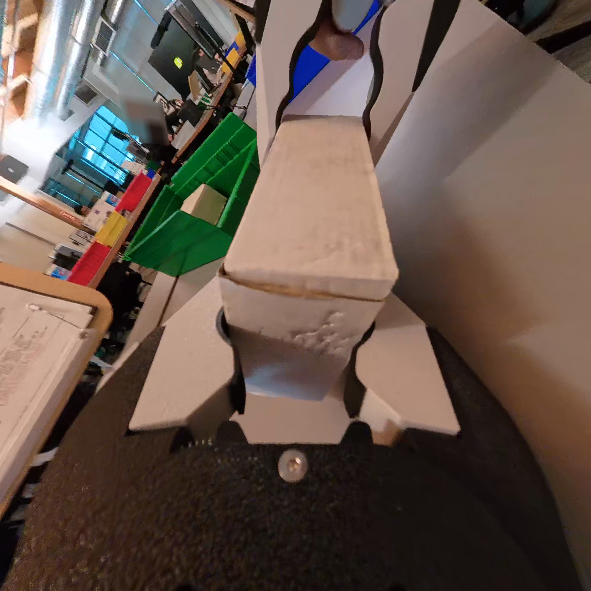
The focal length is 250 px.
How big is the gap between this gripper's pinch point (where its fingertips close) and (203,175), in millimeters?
479

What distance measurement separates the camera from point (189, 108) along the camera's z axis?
3.047 metres

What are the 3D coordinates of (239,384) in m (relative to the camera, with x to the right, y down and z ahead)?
(-0.017, 0.027, 0.075)

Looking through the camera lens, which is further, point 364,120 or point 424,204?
point 424,204

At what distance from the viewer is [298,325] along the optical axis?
0.084 m

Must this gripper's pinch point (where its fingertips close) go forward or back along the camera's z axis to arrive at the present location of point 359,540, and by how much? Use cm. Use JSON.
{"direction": "back", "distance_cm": 11.2}

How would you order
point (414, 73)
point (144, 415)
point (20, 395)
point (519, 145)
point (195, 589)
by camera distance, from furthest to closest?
point (20, 395), point (519, 145), point (414, 73), point (144, 415), point (195, 589)

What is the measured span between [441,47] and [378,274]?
0.360 meters

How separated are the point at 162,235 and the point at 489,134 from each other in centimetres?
40.1

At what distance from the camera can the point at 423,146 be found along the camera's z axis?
8.75 inches

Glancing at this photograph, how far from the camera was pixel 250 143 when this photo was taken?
1.413 ft

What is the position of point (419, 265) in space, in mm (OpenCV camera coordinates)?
(87, -21, 174)

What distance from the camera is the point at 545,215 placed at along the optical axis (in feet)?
0.448

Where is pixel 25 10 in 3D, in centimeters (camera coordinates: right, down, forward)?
(-433.2, -456.4, 397.7)

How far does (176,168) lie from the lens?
11.660 feet

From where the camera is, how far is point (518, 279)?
0.132 m

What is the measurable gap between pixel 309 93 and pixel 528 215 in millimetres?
545

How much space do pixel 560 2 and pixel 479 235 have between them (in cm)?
196.8

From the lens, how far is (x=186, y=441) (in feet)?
0.203

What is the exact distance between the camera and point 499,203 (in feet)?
0.511

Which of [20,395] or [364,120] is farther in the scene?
[20,395]

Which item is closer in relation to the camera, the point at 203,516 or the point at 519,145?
the point at 203,516

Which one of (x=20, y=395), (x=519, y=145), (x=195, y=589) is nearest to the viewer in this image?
(x=195, y=589)

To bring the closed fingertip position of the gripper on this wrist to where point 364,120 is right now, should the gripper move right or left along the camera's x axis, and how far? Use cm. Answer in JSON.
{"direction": "right", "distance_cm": 4.4}

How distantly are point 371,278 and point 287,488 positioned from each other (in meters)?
0.051

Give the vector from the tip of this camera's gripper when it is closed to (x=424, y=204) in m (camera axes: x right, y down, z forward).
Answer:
(0.101, -0.057, 0.041)

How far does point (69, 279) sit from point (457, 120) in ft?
6.797
